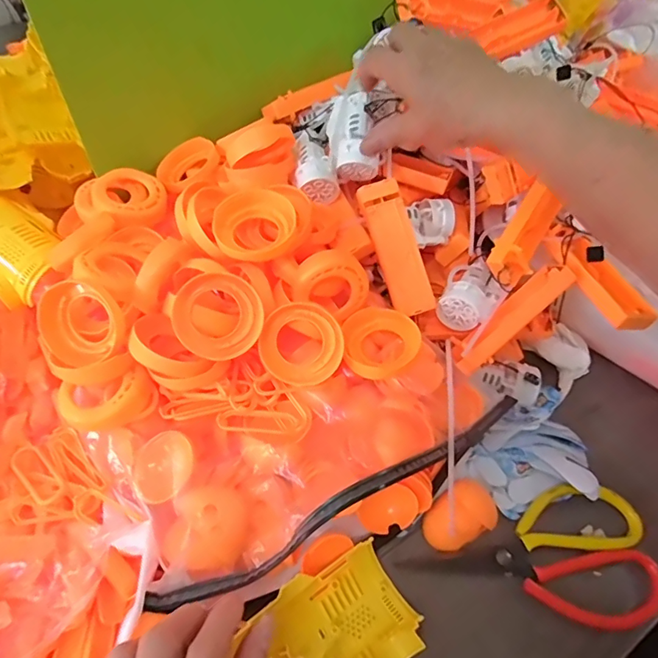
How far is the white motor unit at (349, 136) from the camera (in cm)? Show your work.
Opposite edges: (344, 92), (362, 182)
Physical size ≈ 7.5 cm
Size in the image = sqrt((362 - 344)^2 + (182 - 92)^2) = 92 px
Focal length ≈ 470 px
Depth = focal length * physical size / size in the image = 470 * 7.5 / 92 = 38.3 cm
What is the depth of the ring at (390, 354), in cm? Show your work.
Opposite edges: (344, 343), (421, 343)
Physical size ≈ 5.7 cm
Size in the image = 421 - 344 = 77 px
Depth = focal length * physical size / size in the image = 470 * 5.7 / 77 = 34.8 cm
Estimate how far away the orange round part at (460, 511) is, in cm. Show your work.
Opposite edges: (423, 536), (490, 495)
Physical size ≈ 5.5 cm
Size in the image = sqrt((490 - 423)^2 + (536 - 495)^2) = 79 px
Depth = focal length * physical size / size in the image = 470 * 5.5 / 79 = 32.7 cm
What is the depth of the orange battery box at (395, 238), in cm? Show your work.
Opposite edges: (374, 182), (420, 314)
Physical size ≈ 11.0 cm
Size in the image = sqrt((420 - 374)^2 + (314 - 182)^2) = 140 px
Depth = focal length * physical size / size in the image = 470 * 11.0 / 140 = 36.9 cm
